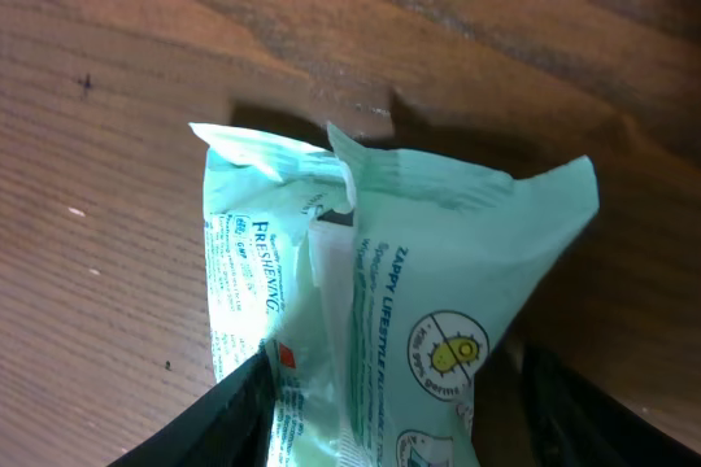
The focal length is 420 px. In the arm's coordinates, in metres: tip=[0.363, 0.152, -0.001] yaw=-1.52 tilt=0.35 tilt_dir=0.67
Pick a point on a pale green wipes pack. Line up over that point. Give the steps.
Pale green wipes pack: at (375, 296)
Spot straight below the gripper: (387, 386)
Offset right in the picture ~ 0.001 m
Offset up in the picture ~ 0.026 m
Picture right, in the arm's axes = (cos(yaw), sin(yaw)) = (cos(-1.52), sin(-1.52)) = (0.051, -0.999)
Picture up, in the arm's axes = (-sin(yaw), cos(yaw)) = (0.999, 0.051)
Move = offset right * picture right + offset up * picture up = 0.001 * (0.051, -0.999) + 0.026 * (0.999, 0.051) = (0.026, 0.000) m
New position = tip + move = (0.363, 0.152) + (0.026, 0.000) = (0.389, 0.152) m
Length of the move = sqrt(0.026**2 + 0.000**2) = 0.026 m
Lined up before the move (within 0.02 m)? 0.026 >= 0.02, so no
